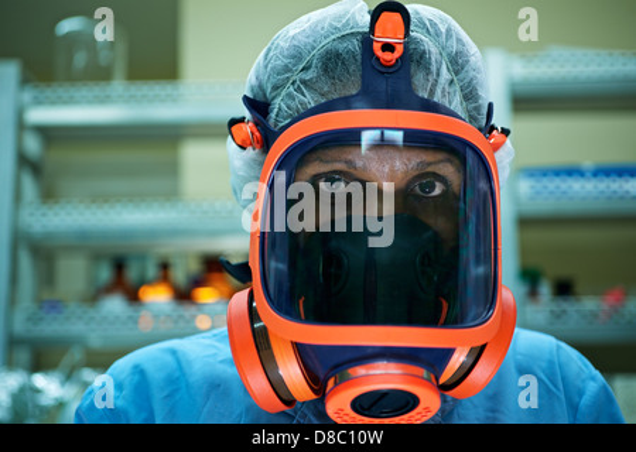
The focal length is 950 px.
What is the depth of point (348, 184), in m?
0.719
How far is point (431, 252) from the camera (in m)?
0.729
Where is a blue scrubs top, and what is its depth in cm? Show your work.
Pixel: (228, 400)
Opposite edges: (88, 391), (609, 391)
Size in pixels = 609 - 88 = 521 px
Real size ~ 45.1 cm
Depth = focal length * real size / size in pixels = 950 * 45.1 / 521 = 82.2 cm
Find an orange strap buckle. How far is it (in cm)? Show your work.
Pixel: (389, 37)
Opposite edges: (386, 65), (390, 12)
Size in pixels = sqrt((390 - 386)**2 + (65 - 12)**2) = 53 px
Real size ~ 3.9 cm
Depth = focal length * real size / size in pixels = 950 * 3.9 / 53 = 69.9 cm
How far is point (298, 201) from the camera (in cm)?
72.3
